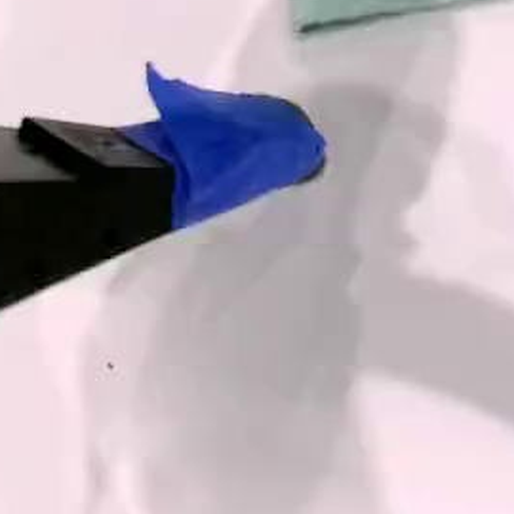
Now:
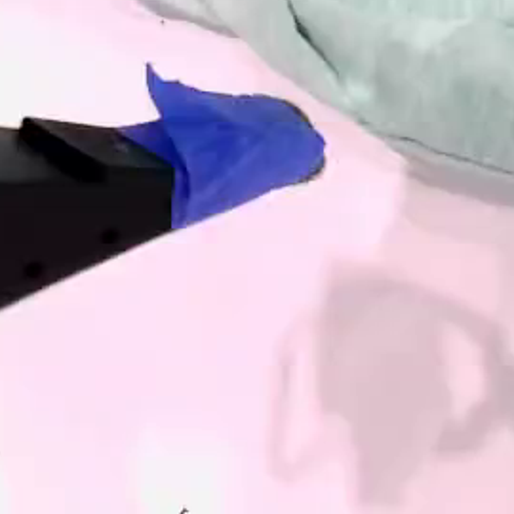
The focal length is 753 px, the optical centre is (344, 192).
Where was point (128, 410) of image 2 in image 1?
[442, 418]
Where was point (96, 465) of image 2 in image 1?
[321, 474]
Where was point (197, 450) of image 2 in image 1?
out of view
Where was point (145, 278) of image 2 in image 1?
out of view
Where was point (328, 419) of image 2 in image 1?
out of view
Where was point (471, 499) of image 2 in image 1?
out of view
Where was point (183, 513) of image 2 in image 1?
out of view
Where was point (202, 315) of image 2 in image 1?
out of view
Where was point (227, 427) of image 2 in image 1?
out of view
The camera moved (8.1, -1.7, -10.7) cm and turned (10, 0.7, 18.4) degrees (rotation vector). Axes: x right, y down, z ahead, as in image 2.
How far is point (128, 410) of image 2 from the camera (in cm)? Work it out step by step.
Same point in image 1: (442, 418)
Lens distortion: small
Corrected for the turn = (442, 418) rotated by (-10, -0.7, -18.4) degrees = (531, 522)
Disparity in x = 531 - 128 = 403 px
Pixels from centre = 531 - 344 = 187 px
Depth = (focal length × move right - pixels from centre × move ahead) / disparity = (753 × 8.1 - 187 × (-10.7)) / 403 = (6099.3 - (-2000.9)) / 403 = 8100.2 / 403 = 20.1 cm
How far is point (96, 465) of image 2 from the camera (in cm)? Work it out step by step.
Same point in image 1: (321, 474)
Lens distortion: small
Corrected for the turn = (321, 474) rotated by (-10, -0.7, -18.4) degrees = (430, 627)
Disparity in x = 430 - 96 = 334 px
Pixels from centre = 430 - 344 = 86 px
Depth = (focal length × move right - pixels from centre × move ahead) / disparity = (753 × 8.1 - 86 × (-10.7)) / 334 = (6099.3 - (-920.2)) / 334 = 7019.5 / 334 = 21.0 cm
